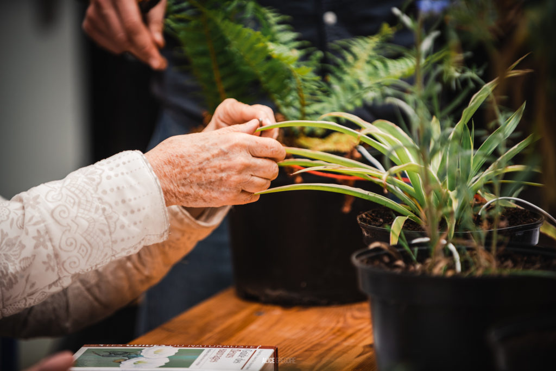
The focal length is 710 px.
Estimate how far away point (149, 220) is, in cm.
58.9
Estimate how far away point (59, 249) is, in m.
0.57
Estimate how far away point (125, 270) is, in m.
0.73
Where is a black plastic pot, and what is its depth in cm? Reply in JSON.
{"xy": [509, 232], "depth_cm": 52.8}
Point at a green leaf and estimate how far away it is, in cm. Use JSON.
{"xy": [346, 192], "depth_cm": 57.4}
